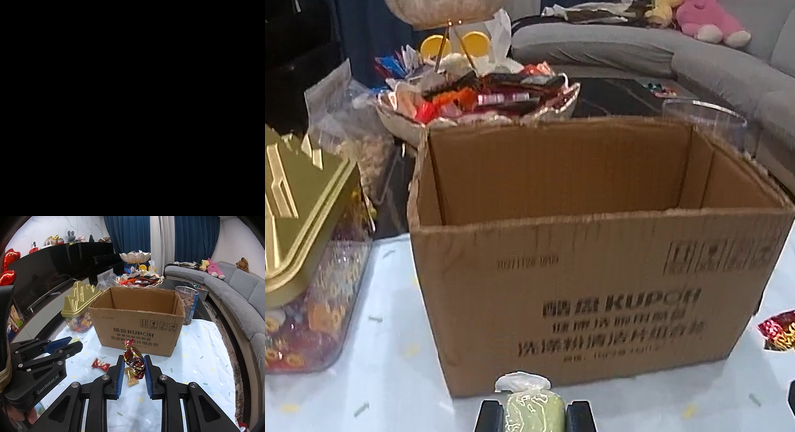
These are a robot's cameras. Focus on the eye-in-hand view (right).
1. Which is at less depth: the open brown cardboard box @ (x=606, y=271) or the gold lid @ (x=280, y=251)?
The open brown cardboard box sits closer.
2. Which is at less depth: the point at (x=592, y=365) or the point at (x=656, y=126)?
The point at (x=592, y=365) sits closer.
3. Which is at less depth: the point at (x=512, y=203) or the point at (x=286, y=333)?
The point at (x=286, y=333) sits closer.
